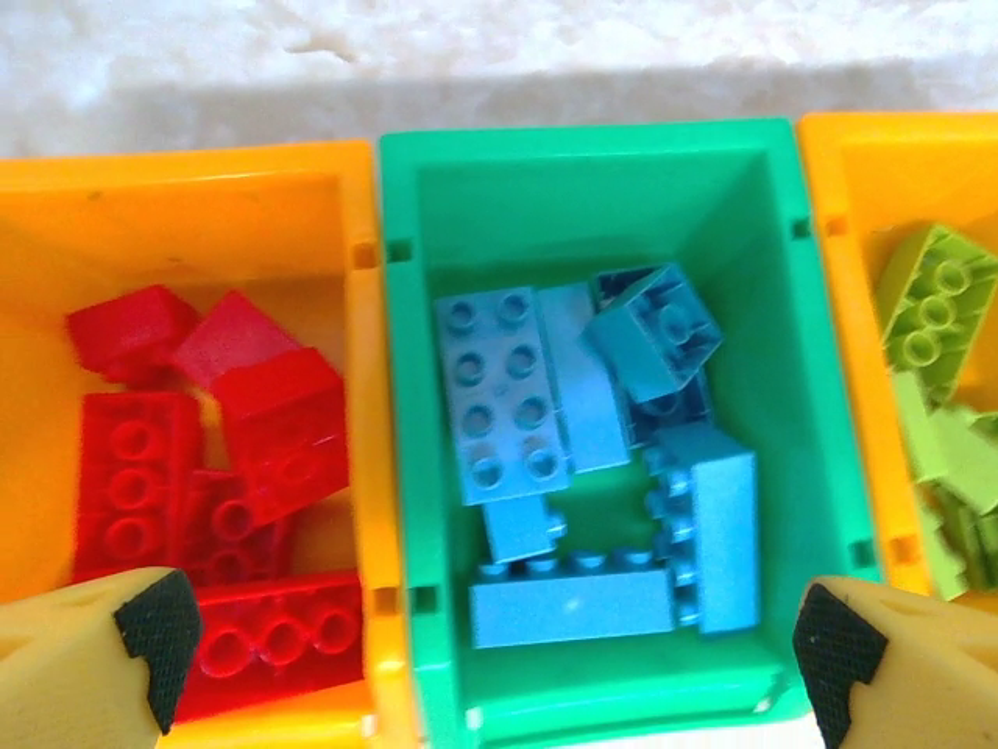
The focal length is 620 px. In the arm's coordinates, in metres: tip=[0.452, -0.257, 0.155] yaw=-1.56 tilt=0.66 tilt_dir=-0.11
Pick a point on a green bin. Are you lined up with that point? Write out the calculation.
Green bin: at (593, 149)
Where the gripper would land, going straight down: (459, 549)
Offset right in the picture: about 0.033 m
Offset up in the picture: about 0.113 m
Picture right, in the arm's axes = (cos(yaw), sin(yaw)) = (cos(-1.56), sin(-1.56)) = (0.011, -1.000)
Picture up, in the arm's axes = (-sin(yaw), cos(yaw)) = (1.000, 0.011)
Move = offset right * picture right + offset up * picture up = 0.033 * (0.011, -1.000) + 0.113 * (1.000, 0.011) = (0.113, -0.032) m
Goal = tip + move = (0.452, -0.257) + (0.113, -0.032) = (0.565, -0.289) m
Distance to move = sqrt(0.113^2 + (-0.032)^2) = 0.117 m
Lined up (within 0.02 m)? 0.117 >= 0.02, so no
